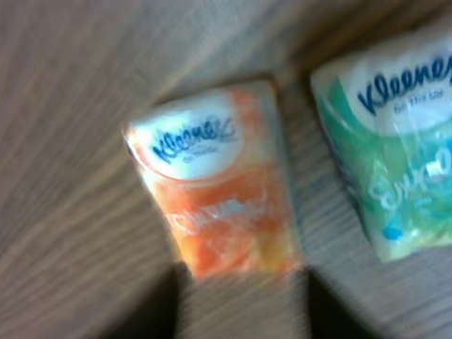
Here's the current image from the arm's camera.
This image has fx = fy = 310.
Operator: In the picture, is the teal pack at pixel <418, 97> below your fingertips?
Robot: No.
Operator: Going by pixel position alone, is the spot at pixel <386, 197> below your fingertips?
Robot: No.
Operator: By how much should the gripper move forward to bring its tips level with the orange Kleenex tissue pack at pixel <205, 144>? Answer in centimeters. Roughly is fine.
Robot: Approx. 2 cm.
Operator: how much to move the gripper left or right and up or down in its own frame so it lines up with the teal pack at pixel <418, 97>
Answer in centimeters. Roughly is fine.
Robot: Right by 5 cm, up by 5 cm.
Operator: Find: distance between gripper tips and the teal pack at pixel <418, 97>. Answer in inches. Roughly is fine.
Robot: Approx. 3 in.
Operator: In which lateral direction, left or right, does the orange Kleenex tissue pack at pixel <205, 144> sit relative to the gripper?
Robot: Left.
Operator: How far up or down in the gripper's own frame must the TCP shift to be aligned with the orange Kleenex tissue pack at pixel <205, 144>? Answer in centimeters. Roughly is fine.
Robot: Up by 4 cm.
